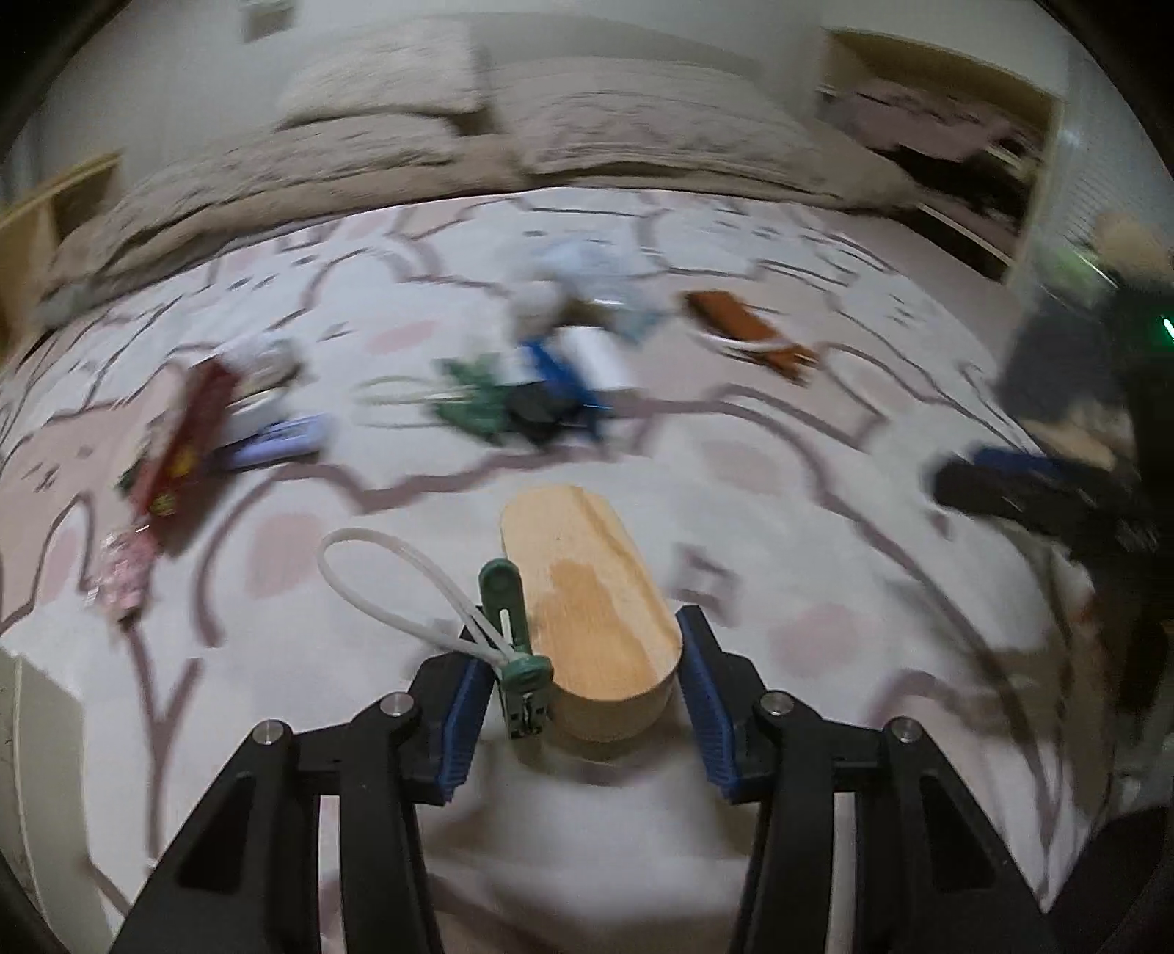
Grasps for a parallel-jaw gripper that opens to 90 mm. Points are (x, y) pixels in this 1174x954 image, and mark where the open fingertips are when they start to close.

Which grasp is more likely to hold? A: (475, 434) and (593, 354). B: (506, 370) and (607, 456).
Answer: B

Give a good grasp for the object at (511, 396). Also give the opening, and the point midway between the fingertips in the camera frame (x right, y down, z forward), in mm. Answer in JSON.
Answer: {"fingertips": [[503, 349], [588, 442]], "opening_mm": 90, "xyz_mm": [-21, -59, 228]}

